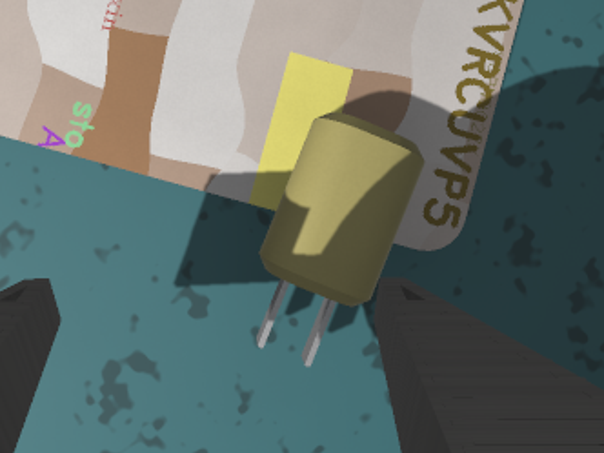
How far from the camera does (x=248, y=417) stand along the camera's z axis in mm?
144

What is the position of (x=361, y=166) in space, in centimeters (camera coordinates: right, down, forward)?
(1.4, -1.4, 11.9)

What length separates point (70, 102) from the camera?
128 millimetres

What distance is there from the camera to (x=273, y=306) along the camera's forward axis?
0.13 meters

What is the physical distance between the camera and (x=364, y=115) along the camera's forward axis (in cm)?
14.0

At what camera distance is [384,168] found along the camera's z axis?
12.0cm

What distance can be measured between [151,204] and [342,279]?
0.183 ft

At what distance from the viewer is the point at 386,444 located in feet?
0.49

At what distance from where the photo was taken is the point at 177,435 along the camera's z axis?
0.14 metres

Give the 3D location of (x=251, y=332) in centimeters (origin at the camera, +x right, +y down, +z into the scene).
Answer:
(-1.4, 2.9, 14.2)

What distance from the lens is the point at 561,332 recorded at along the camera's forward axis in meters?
0.15
